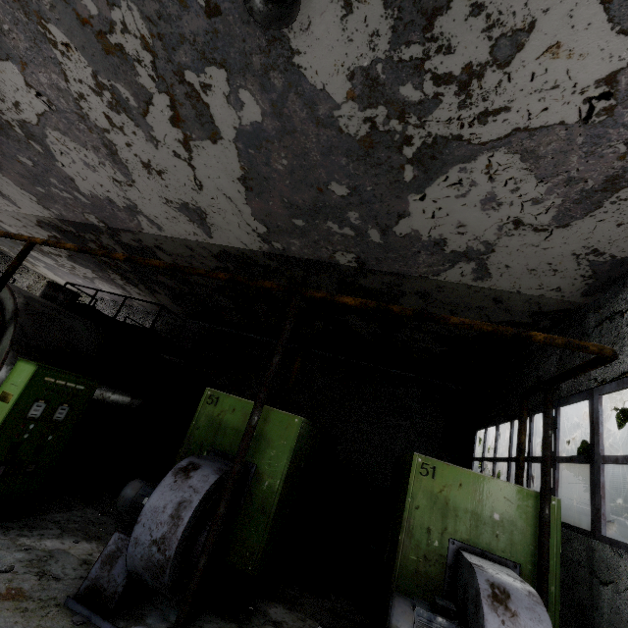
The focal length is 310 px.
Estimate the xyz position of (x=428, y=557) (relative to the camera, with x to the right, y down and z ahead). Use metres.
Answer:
(1.62, 3.46, 4.46)

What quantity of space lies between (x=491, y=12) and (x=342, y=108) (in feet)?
6.09

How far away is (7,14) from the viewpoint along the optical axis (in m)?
4.58

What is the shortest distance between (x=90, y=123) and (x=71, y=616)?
7843 mm

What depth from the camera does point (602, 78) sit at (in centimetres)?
325

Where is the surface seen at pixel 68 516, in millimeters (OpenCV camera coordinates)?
(-4712, 3884, 6020)

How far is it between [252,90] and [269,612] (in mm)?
8072

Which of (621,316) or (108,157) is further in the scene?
(108,157)

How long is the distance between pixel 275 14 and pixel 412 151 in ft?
7.89

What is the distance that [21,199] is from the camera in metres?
10.5

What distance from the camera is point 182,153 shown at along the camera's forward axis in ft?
20.1

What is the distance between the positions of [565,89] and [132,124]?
21.8 feet

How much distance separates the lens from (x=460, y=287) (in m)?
7.39

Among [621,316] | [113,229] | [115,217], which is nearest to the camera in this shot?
[621,316]

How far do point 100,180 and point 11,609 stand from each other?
8.22 meters

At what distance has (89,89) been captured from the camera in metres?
5.39

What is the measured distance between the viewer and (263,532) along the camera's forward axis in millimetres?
4957

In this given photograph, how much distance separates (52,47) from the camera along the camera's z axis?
16.0ft

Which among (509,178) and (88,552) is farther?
(88,552)

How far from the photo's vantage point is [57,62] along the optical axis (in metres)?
5.08

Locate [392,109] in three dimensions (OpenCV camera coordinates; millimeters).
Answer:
(1047, -2711, 4160)

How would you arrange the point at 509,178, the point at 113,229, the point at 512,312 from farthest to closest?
the point at 113,229, the point at 512,312, the point at 509,178

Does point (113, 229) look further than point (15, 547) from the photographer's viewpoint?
Yes
